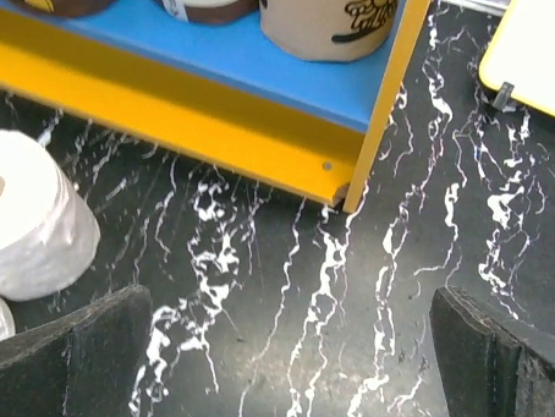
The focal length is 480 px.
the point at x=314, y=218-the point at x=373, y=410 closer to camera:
the point at x=373, y=410
